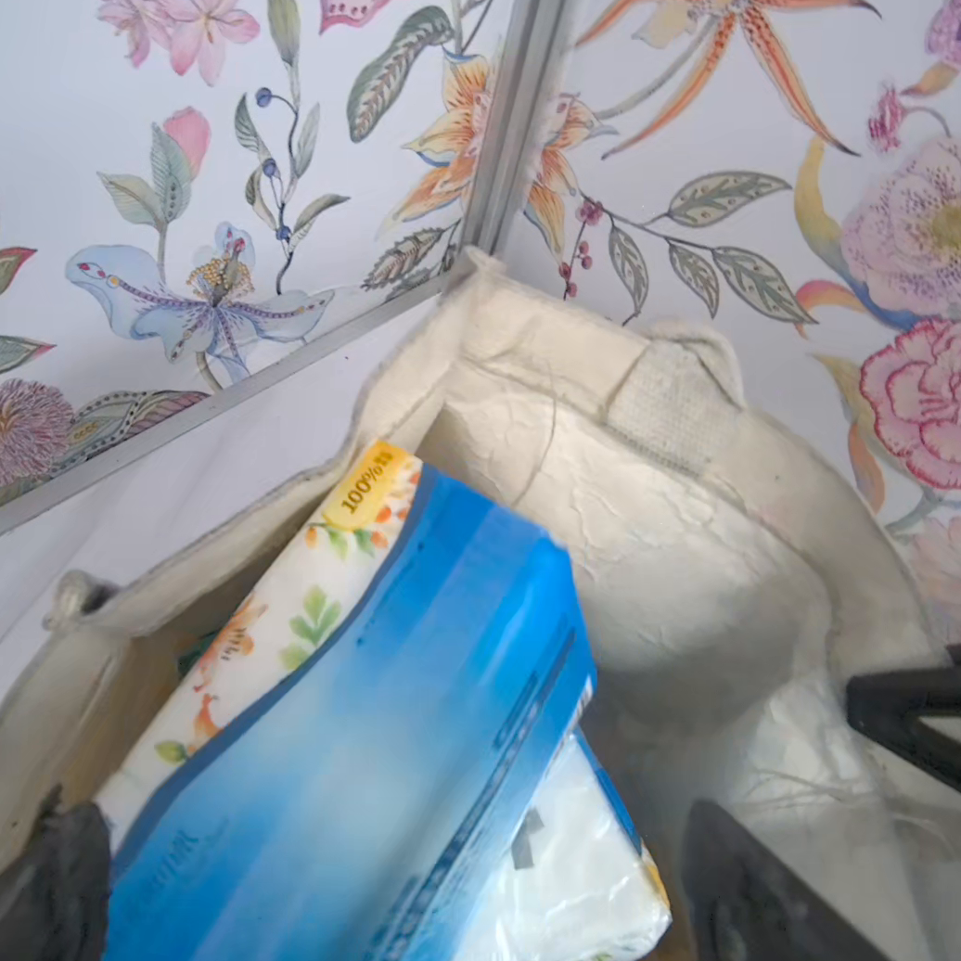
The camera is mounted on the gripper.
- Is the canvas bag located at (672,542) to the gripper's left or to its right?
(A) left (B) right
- (B) right
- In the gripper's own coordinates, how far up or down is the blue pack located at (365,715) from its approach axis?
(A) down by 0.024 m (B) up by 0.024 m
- (A) down by 0.024 m
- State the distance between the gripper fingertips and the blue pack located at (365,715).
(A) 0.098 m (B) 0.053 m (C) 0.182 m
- (B) 0.053 m
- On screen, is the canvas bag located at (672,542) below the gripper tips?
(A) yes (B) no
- (B) no
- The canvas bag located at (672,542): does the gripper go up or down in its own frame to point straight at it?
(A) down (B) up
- (A) down
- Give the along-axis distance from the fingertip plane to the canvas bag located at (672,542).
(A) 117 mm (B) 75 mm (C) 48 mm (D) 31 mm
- (A) 117 mm
